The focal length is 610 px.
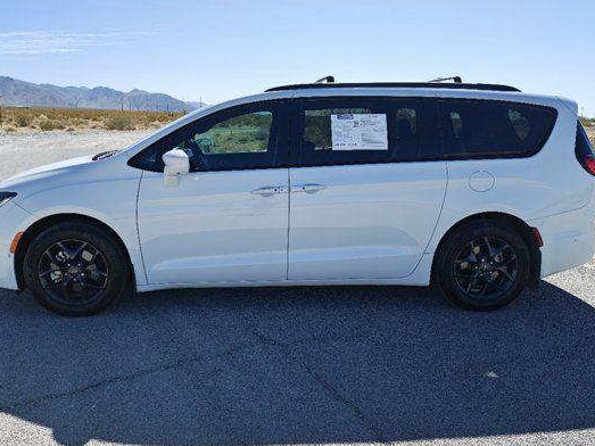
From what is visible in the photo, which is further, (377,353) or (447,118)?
(447,118)

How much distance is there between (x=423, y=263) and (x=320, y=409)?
6.25 ft

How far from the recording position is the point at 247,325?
470 cm

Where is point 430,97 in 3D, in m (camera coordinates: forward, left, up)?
(5.06, -1.10, 1.04)

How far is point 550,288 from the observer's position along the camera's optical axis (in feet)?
18.9

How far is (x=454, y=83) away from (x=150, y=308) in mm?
3241

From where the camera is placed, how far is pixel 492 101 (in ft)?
16.7

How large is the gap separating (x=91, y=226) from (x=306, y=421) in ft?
7.99

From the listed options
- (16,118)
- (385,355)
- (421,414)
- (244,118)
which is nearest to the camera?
(421,414)

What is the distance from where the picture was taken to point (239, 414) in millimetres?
3434

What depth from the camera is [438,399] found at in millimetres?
3645

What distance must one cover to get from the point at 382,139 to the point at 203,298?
80.6 inches

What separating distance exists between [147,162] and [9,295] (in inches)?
72.6

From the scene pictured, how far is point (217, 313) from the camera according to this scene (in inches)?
195

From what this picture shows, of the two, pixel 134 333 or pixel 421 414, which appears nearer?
pixel 421 414

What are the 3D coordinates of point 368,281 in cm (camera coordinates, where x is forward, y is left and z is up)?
(505, -58, -49)

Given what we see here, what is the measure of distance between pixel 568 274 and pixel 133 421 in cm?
471

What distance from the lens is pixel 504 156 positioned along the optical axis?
502 centimetres

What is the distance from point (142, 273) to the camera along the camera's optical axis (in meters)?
4.84

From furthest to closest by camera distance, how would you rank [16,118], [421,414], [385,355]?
[16,118] > [385,355] > [421,414]

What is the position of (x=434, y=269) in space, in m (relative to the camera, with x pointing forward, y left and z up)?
(5.10, -1.14, -0.39)

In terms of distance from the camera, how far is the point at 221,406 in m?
3.52

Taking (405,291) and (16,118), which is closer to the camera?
(405,291)
